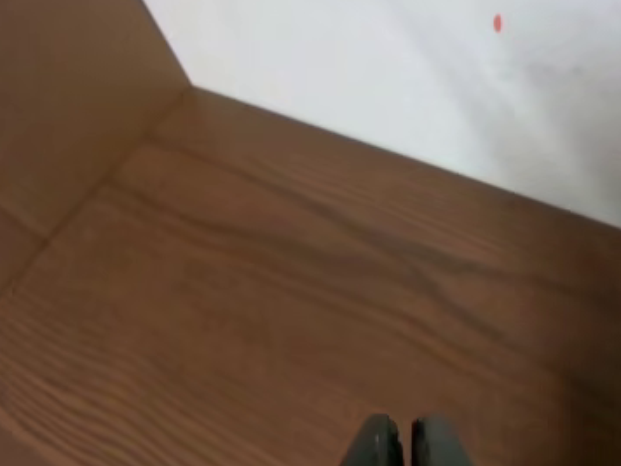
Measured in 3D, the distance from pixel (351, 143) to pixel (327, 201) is seven centimetres.
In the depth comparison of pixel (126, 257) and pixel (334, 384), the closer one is pixel (334, 384).
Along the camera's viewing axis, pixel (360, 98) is forty-nine centimetres out.
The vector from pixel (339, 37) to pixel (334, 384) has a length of twenty-six centimetres.
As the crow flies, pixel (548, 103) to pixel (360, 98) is seventeen centimetres.
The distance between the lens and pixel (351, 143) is fifty-four centimetres.
